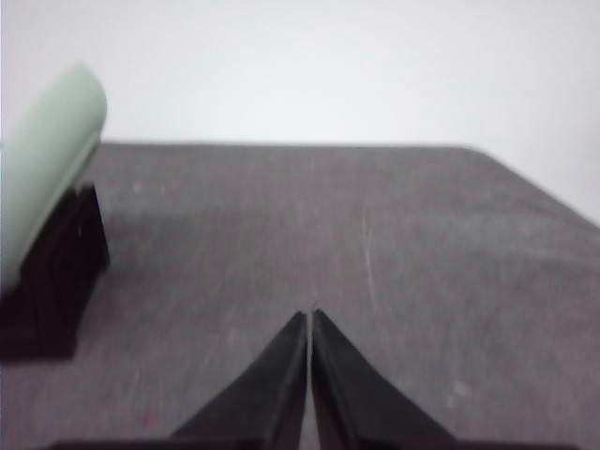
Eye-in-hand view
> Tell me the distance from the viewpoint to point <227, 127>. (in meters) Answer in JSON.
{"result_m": 0.70}
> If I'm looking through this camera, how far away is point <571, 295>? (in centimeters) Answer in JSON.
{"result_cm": 38}
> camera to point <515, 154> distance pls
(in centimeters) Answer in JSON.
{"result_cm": 76}
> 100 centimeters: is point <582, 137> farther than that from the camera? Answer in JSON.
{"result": false}
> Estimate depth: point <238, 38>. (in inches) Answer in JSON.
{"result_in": 25}
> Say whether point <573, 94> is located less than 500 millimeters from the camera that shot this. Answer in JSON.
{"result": false}
